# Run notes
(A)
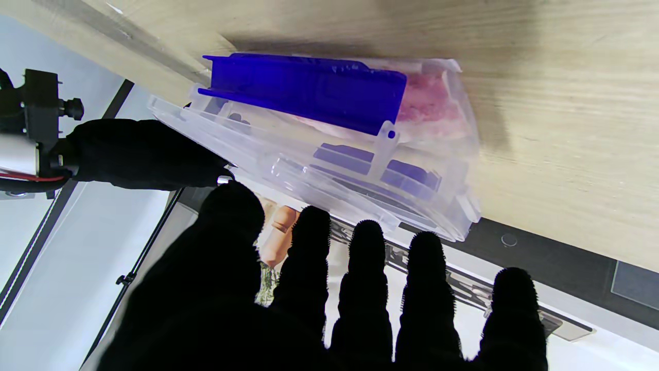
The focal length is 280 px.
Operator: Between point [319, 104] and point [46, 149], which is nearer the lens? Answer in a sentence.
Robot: Point [46, 149] and point [319, 104] differ in depth, and the closer of them is point [319, 104].
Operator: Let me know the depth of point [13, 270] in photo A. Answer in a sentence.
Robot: Along the camera's viewing axis, point [13, 270] in photo A is 89.6cm out.
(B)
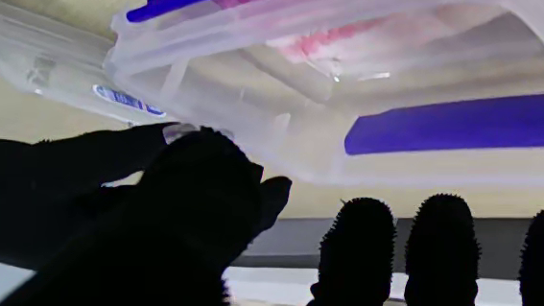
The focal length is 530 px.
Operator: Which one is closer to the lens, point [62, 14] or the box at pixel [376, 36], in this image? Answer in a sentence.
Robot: Of the two, point [62, 14] and the box at pixel [376, 36], the one nearest the camera is the box at pixel [376, 36].
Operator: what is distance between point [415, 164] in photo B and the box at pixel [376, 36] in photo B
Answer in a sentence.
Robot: Point [415, 164] in photo B and the box at pixel [376, 36] in photo B sit about 7.6cm from each other.
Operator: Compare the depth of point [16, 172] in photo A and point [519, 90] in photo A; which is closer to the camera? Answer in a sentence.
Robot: Of point [16, 172] in photo A and point [519, 90] in photo A, the shallower in depth is point [519, 90] in photo A.
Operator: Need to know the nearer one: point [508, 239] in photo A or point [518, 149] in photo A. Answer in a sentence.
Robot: Of the two, point [508, 239] in photo A and point [518, 149] in photo A, the one nearest the camera is point [518, 149] in photo A.
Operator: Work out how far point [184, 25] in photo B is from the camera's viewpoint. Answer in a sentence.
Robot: From the lens, point [184, 25] in photo B is about 20.7cm away.
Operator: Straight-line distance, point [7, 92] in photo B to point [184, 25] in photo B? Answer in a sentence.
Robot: The real-world distance between point [7, 92] in photo B and point [184, 25] in photo B is approximately 44.4cm.
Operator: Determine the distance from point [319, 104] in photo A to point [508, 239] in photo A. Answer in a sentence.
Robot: The estimated distance from point [508, 239] in photo A to point [319, 104] in photo A is 45.0cm.
